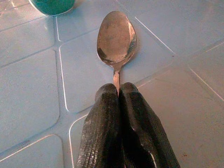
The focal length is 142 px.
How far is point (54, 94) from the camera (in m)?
0.125
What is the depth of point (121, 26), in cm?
14.3
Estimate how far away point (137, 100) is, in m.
0.072
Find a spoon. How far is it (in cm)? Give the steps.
Location: (117, 38)
Edges: (96, 44), (131, 57)
Size in the image = √((131 - 96)² + (57 - 44)²) = 37 px
Physical size ≈ 3.8 cm
Distance = focal length × physical size / size in the image = 142 × 3.8 / 37 = 14.6 cm
